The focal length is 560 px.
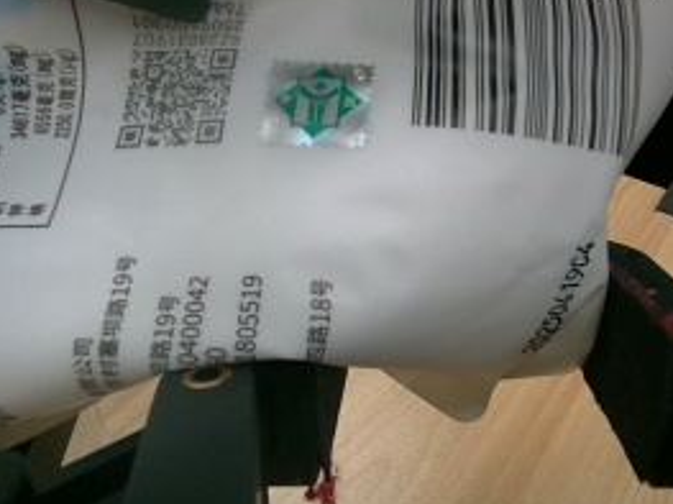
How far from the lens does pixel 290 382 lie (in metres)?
0.065

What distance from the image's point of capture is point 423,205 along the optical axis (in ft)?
0.201

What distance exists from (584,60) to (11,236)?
0.069 meters

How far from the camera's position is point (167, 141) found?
0.067m

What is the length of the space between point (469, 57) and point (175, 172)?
36mm

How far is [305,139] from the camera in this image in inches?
2.54

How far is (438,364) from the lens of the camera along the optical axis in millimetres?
69

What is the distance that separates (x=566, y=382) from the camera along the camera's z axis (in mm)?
214

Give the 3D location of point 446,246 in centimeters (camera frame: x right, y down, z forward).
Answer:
(1.2, -0.1, 6.2)

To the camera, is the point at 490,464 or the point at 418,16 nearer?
the point at 418,16

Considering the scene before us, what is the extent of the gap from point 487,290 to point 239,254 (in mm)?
29

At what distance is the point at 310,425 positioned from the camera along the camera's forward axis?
0.067m

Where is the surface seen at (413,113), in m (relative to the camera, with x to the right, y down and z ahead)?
(0.009, -0.016, 0.063)

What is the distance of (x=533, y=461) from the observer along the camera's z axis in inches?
7.33

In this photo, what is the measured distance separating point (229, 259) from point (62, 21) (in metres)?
0.034

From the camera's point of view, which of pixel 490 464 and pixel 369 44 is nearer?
pixel 369 44

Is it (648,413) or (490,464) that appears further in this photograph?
(490,464)

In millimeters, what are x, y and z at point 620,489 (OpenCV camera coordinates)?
(96, 81, 176)

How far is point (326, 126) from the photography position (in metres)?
0.065

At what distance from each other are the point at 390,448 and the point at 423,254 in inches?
5.84
